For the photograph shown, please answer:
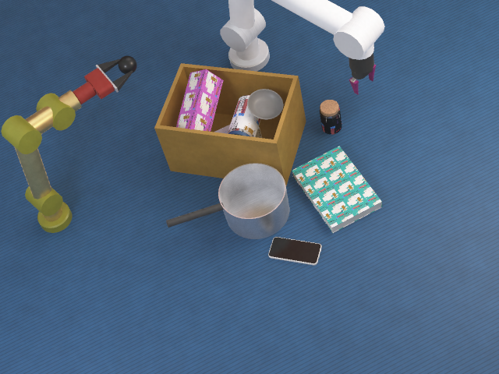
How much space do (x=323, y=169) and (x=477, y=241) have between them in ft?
1.665

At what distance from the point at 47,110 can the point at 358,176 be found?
93.3 centimetres

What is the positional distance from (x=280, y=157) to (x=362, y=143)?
0.312 m

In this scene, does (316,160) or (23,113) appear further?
(23,113)

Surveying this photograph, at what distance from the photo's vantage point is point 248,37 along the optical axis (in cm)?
315.8

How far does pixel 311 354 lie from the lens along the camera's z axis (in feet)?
8.722

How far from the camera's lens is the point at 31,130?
106.48 inches

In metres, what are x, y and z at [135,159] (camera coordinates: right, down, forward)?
(-0.367, -0.089, 3.147)

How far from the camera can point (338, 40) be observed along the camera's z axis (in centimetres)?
283.1

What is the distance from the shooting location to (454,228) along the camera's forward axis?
9.241ft

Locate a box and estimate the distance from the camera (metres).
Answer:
(199, 101), 2.928 metres

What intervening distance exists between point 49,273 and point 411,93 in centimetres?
126.6

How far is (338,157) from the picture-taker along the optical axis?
2.990 m

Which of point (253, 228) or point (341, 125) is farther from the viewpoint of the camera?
point (341, 125)

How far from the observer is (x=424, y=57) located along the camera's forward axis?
3.206 metres

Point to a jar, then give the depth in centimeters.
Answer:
(330,117), 300.9 centimeters

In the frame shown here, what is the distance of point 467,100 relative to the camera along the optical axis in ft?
10.089

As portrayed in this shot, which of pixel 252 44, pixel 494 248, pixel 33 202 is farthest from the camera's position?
pixel 252 44

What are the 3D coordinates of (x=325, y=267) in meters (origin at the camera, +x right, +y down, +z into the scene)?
(0.218, 0.232, 2.808)
